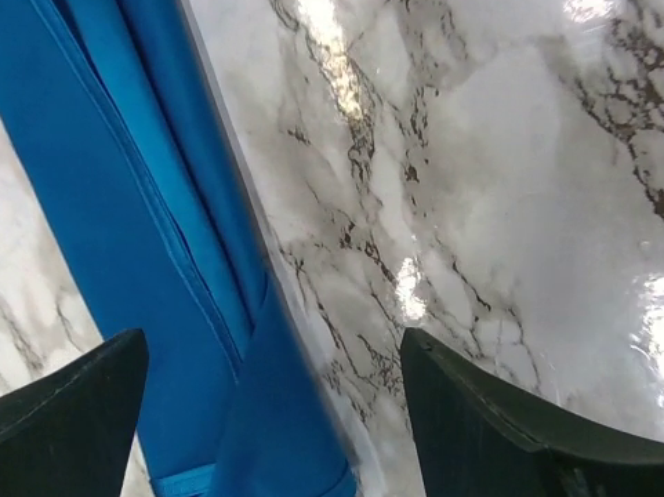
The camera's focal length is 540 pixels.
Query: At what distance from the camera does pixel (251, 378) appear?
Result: 17.7 cm
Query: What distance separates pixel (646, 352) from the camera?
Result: 14.4 cm
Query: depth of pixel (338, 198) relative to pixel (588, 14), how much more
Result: 3.6 cm
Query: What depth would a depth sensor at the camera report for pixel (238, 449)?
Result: 18.2 cm
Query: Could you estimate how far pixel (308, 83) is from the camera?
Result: 15.9 cm
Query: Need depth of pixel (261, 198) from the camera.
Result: 17.5 cm
